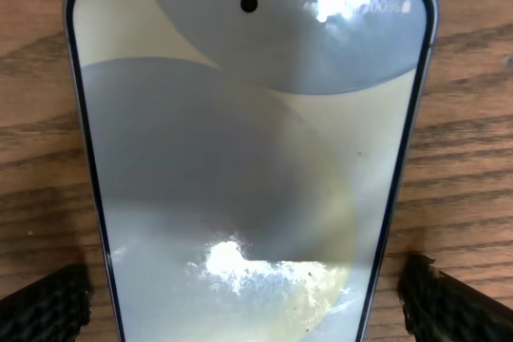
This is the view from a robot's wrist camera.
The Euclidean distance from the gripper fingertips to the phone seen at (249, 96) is 0.057 m.
